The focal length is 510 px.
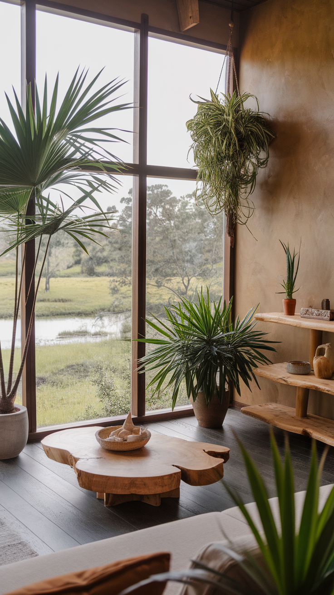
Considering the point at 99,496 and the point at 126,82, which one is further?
the point at 126,82

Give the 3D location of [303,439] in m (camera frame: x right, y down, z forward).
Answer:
(1.05, 1.09, 3.94)

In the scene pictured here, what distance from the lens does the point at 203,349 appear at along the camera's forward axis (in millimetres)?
3910

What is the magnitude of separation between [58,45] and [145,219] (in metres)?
1.44

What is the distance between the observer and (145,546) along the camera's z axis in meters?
1.62

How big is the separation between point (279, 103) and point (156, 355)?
2.31m

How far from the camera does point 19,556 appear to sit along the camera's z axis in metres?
2.24

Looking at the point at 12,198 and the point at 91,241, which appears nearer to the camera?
the point at 12,198

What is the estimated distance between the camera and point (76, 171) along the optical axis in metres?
3.63

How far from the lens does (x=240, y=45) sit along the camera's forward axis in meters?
4.70

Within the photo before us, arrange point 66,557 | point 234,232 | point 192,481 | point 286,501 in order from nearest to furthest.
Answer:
point 286,501 → point 66,557 → point 192,481 → point 234,232

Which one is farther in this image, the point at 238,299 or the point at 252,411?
the point at 238,299

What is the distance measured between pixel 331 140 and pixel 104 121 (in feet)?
5.62

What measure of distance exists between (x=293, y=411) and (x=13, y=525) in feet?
7.74

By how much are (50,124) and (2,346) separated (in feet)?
5.28

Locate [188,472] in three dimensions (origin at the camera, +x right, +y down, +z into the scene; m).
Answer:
(0.11, 0.88, 2.57)

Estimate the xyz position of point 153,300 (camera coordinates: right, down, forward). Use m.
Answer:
(-0.12, 0.03, 4.37)

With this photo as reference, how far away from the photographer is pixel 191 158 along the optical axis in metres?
4.42

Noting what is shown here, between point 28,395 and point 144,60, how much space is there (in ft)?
9.11

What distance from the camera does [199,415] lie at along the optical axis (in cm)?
414

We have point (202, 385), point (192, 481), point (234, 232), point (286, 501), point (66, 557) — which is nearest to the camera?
point (286, 501)

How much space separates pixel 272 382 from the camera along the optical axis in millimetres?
4434

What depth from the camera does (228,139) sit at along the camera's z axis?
161 inches
